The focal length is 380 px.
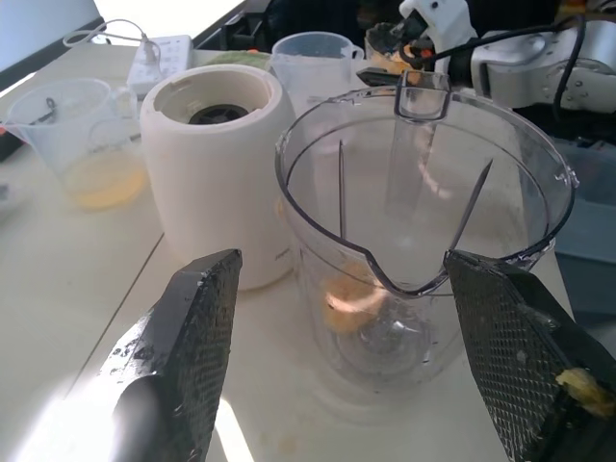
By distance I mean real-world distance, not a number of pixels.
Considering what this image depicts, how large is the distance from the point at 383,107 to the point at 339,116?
2.7 cm

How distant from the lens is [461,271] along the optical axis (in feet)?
0.30

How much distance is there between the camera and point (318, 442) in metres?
0.26

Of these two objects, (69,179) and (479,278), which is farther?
(69,179)

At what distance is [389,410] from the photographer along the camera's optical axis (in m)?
0.27

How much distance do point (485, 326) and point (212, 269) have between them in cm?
5.9

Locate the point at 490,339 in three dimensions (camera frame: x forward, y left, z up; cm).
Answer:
(7.8, -3.9, -2.2)

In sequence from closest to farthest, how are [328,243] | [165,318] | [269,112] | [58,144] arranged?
[165,318] < [328,243] < [269,112] < [58,144]

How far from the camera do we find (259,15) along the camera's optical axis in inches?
40.24

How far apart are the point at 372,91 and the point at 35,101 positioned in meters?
0.36

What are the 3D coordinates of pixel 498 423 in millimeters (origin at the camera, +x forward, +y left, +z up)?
(76, -40, -39)

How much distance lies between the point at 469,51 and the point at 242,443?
380mm

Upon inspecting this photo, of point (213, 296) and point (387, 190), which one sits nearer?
point (213, 296)

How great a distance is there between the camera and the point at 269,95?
0.28 meters

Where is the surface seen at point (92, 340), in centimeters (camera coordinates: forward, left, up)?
(31.7, 17.5, -9.0)

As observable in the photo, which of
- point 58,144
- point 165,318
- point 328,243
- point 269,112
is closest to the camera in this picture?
point 165,318

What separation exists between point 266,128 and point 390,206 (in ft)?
0.34

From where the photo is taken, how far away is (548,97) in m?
0.34

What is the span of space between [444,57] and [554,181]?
24.2cm

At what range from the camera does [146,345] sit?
2.41 inches

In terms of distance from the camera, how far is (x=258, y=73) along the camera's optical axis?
29.3 centimetres

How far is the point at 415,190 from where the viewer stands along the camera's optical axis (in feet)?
0.83

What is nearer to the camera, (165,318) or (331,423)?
(165,318)
